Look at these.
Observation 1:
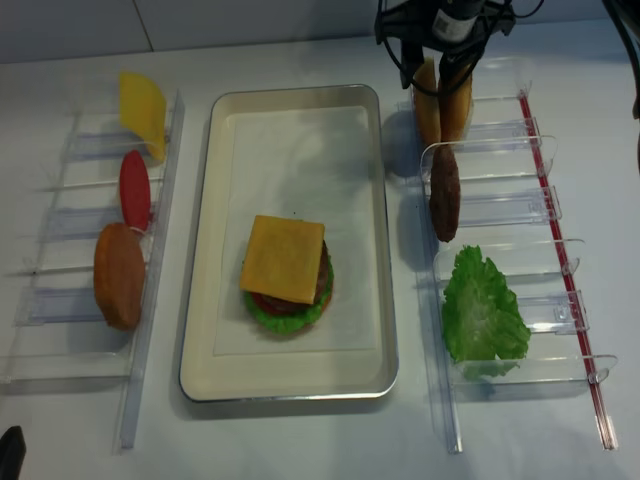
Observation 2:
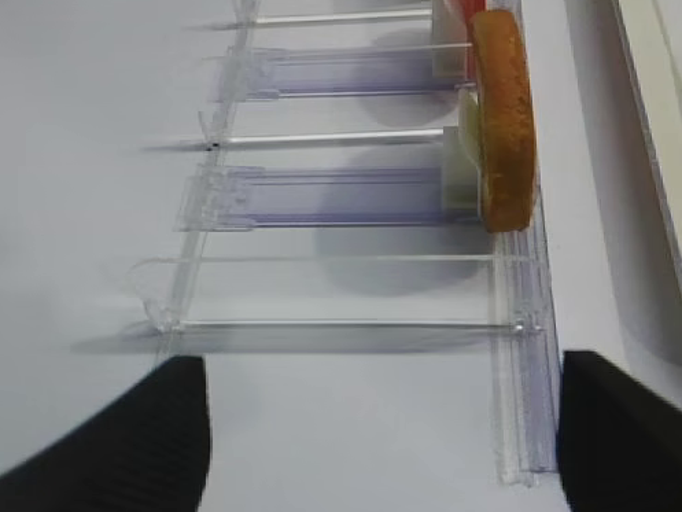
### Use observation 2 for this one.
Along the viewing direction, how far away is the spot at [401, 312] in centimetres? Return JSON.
{"answer_cm": 35.6}

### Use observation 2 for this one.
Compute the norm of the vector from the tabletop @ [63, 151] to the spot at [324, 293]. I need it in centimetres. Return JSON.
{"answer_cm": 20.9}

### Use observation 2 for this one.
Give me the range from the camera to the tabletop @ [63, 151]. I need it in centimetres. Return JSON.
{"answer_cm": 45.1}

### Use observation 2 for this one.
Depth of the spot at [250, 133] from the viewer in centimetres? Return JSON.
{"answer_cm": 44.2}

